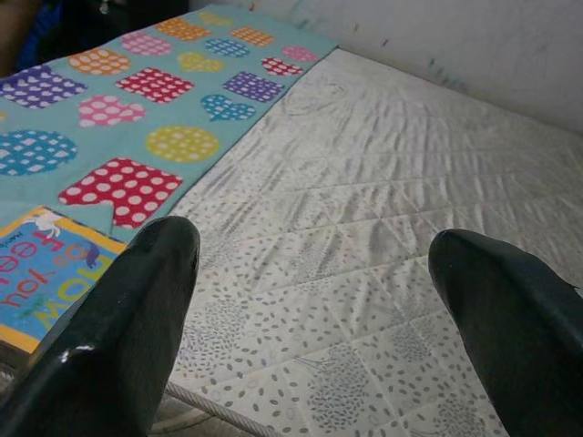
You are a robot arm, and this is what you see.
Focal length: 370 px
Depth reading at the glossy book @ (41, 268), in metres?
0.431 m

Does the spot at pixel (412, 314) appear deeper in the image than the spot at pixel (422, 121)?
nope

Camera distance of the spot at pixel (405, 165), in metres?
0.832 m

